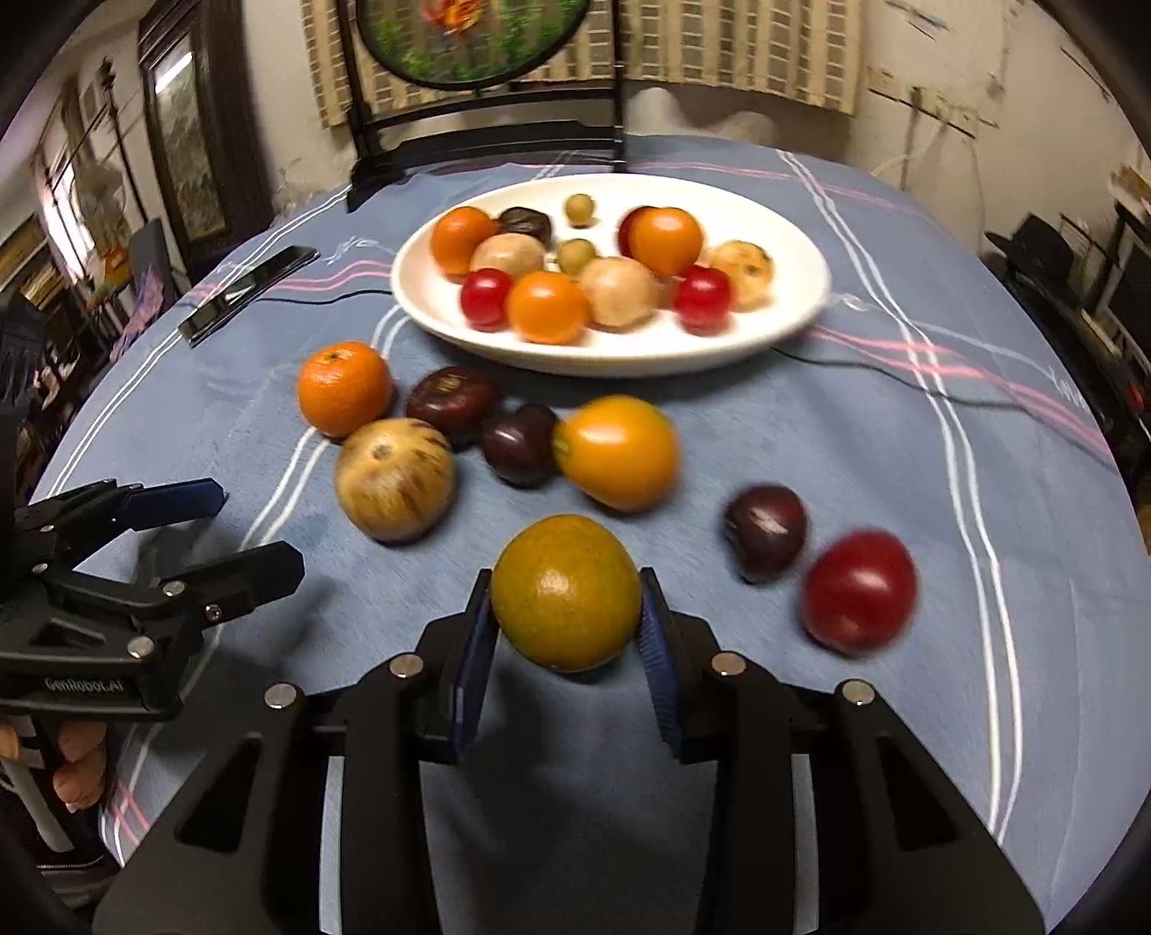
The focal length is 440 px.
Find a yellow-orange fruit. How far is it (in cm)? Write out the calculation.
Location: (617, 452)
Edge pixels: (574, 411), (670, 495)
Span in the image = √((670 − 574)² + (495 − 411)²) = 128 px
Actual span ≈ 4.1 cm
Distance = focal length × actual span ÷ span in the image = 440 × 4.1 ÷ 128 = 14.1 cm
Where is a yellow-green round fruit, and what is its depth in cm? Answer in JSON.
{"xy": [565, 592], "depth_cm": 9.6}
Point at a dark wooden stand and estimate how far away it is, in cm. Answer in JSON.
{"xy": [490, 144], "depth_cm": 43.8}
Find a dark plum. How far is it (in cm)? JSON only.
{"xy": [765, 529], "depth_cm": 12.3}
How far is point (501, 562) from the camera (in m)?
0.11
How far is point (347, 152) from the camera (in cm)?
101.4
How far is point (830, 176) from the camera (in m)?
0.39
